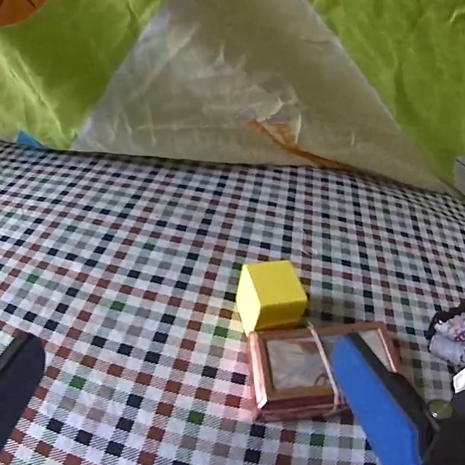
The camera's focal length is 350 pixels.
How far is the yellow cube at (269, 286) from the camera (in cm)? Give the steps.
Actual span ≈ 3.2 cm
Edges: (266, 262), (275, 328)
Span in the image = √((275 - 266)² + (328 - 262)²) = 67 px
Distance = focal length × actual span / span in the image = 350 × 3.2 / 67 = 16.7 cm
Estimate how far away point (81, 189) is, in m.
0.261
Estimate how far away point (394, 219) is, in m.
0.250
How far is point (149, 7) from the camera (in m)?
0.204
